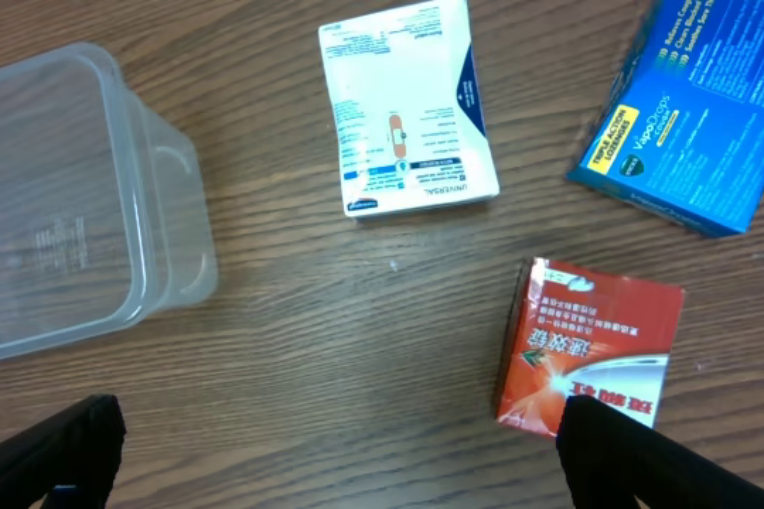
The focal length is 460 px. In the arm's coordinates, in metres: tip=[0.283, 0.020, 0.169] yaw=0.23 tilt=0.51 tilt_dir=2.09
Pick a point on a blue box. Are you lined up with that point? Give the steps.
Blue box: at (685, 147)
Spot straight below the gripper: (383, 329)
Offset right in the image ≈ 0.148 m
Offset up in the image ≈ 0.095 m
Image right, in the arm's axes = (cos(yaw), sin(yaw)) = (cos(0.23), sin(0.23)) = (0.974, 0.228)
Image up, in the arm's axes = (-sin(yaw), cos(yaw)) = (-0.228, 0.974)
Move = offset right × image right + offset up × image up = 0.148 × (0.974, 0.228) + 0.095 × (-0.228, 0.974) = (0.122, 0.126) m
New position = tip + move = (0.283, 0.020) + (0.122, 0.126) = (0.405, 0.146) m
Length of the move = √(0.122² + 0.126²) = 0.175 m
Lined up (within 0.02 m)? 0.175 ≥ 0.02, so no
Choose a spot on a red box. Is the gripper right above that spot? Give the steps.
Red box: at (594, 320)
Spot straight below the gripper: (383, 329)
Offset right in the image ≈ 0.106 m
Offset up in the image ≈ 0.010 m
Image right, in the arm's axes = (cos(yaw), sin(yaw)) = (cos(0.23), sin(0.23)) = (0.974, 0.228)
Image up, in the arm's axes = (-sin(yaw), cos(yaw)) = (-0.228, 0.974)
Move = offset right × image right + offset up × image up = 0.106 × (0.974, 0.228) + 0.010 × (-0.228, 0.974) = (0.101, 0.034) m
New position = tip + move = (0.283, 0.020) + (0.101, 0.034) = (0.384, 0.054) m
Length of the move = √(0.101² + 0.034²) = 0.107 m
Lined up (within 0.02 m)? 0.107 ≥ 0.02, so no
